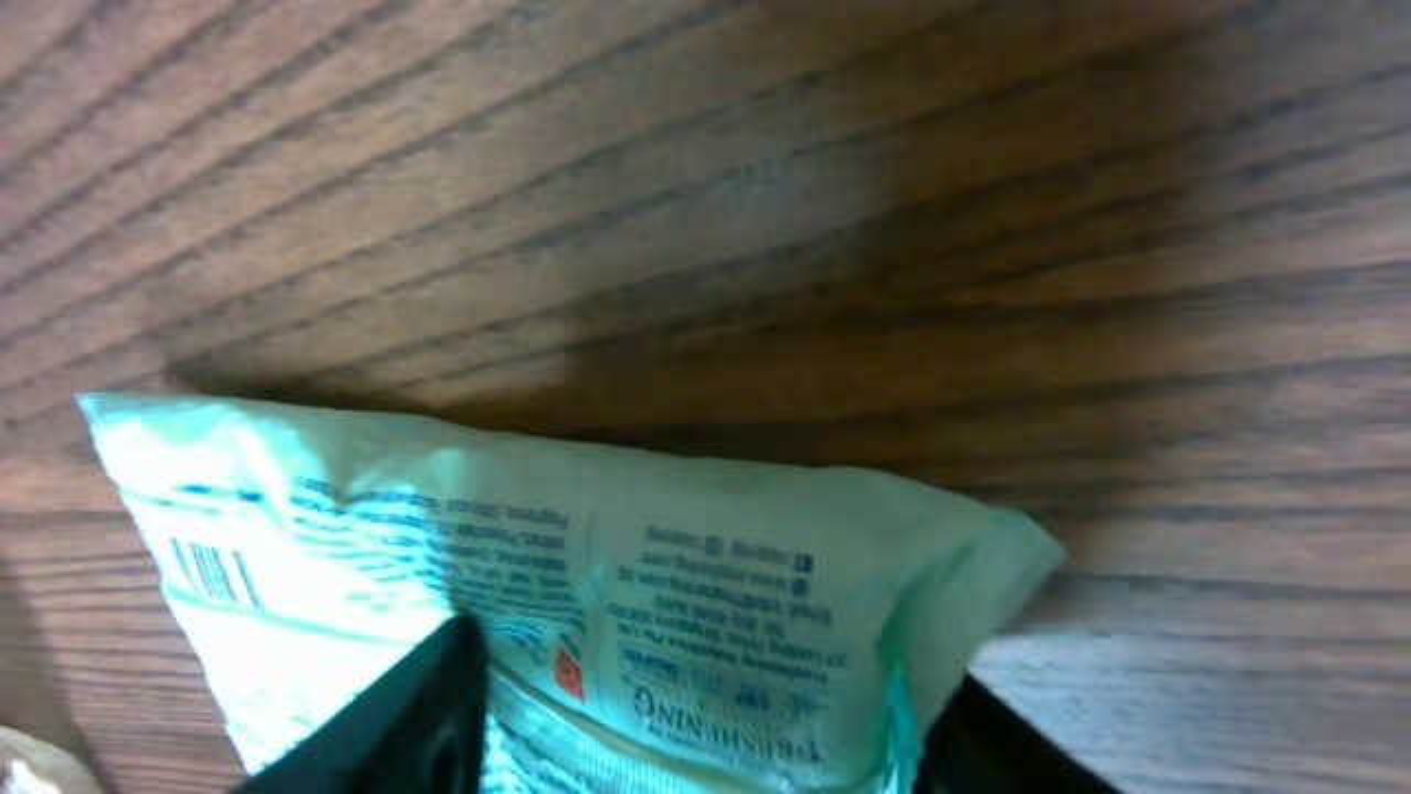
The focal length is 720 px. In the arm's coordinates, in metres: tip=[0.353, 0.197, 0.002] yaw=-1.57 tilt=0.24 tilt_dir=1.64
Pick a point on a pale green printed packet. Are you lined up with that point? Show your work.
Pale green printed packet: pixel (737, 614)
Where the gripper would land: (696, 656)
Offset right in the image ≈ 0.007 m
Offset up in the image ≈ 0.019 m
Image right, in the arm's axes = (cos(yaw), sin(yaw)) = (cos(-1.57), sin(-1.57)) = (0.001, -1.000)
Image up, in the arm's axes = (-sin(yaw), cos(yaw)) = (1.000, 0.001)
Move = offset right × image right + offset up × image up = 0.007 × (0.001, -1.000) + 0.019 × (1.000, 0.001) = (0.019, -0.007) m
Goal = tip + move = (0.353, 0.197) + (0.019, -0.007) = (0.372, 0.190) m
Distance to move = √(0.019² + (-0.007)²) = 0.02025 m
Lined up (within 0.02 m)? 0.02025 ≥ 0.02, so no
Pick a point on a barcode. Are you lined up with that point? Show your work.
Barcode: pixel (208, 563)
Where the gripper would land: (696, 656)
Offset right in the image ≈ -0.079 m
Offset up in the image ≈ 0.000 m
Image right, in the arm's axes = (cos(yaw), sin(yaw)) = (cos(-1.57), sin(-1.57)) = (0.001, -1.000)
Image up, in the arm's axes = (-sin(yaw), cos(yaw)) = (1.000, 0.001)
Move = offset right × image right + offset up × image up = -0.079 × (0.001, -1.000) + 0.000 × (1.000, 0.001) = (0.000, 0.079) m
Goal = tip + move = (0.353, 0.197) + (0.000, 0.079) = (0.353, 0.276) m
Distance to move = √(0.000² + 0.079²) = 0.079 m
Lined up (within 0.02 m)? 0.079 ≥ 0.02, so no
